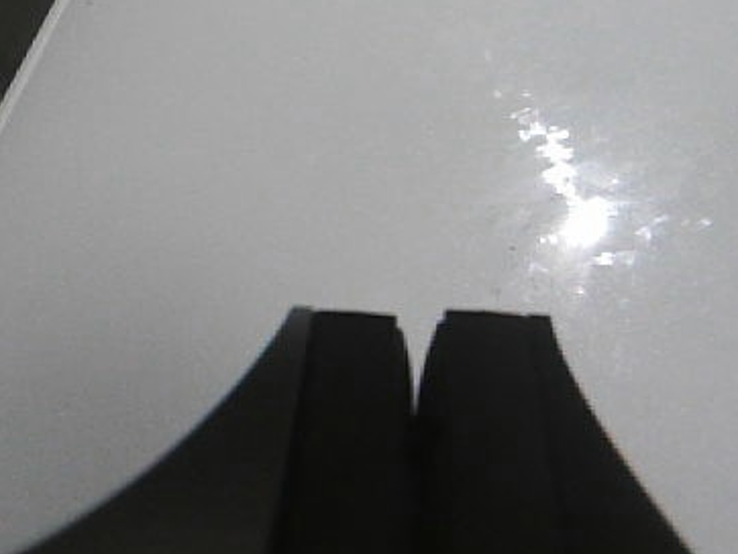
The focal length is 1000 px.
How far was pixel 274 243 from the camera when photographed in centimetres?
44.4

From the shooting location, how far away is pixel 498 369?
0.337 ft

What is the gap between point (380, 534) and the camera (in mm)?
83

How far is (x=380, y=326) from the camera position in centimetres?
11.2

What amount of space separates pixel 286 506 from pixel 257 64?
0.43 metres

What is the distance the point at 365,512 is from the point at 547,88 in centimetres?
39.5

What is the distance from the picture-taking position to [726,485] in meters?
0.36

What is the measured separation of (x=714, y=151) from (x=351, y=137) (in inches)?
6.43

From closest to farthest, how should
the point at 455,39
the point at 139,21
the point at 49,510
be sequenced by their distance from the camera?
the point at 49,510, the point at 455,39, the point at 139,21

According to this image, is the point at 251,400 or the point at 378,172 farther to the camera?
the point at 378,172

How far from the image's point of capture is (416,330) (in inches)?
16.17

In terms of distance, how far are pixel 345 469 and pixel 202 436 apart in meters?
0.01

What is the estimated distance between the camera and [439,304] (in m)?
0.41

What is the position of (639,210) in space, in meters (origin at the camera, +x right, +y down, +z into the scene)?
(0.114, -0.028, 0.417)

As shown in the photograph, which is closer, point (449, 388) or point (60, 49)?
point (449, 388)

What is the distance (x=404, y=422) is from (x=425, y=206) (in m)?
0.35

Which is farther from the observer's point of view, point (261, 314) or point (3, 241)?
point (3, 241)

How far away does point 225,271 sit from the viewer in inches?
17.36

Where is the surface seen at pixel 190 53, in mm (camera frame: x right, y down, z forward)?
(-91, -114, 508)

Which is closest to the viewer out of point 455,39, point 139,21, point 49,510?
point 49,510

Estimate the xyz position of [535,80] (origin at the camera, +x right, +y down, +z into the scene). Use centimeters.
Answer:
(7.8, -9.2, 45.9)

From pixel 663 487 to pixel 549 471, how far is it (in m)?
0.30

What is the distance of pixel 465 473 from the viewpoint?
0.09 m
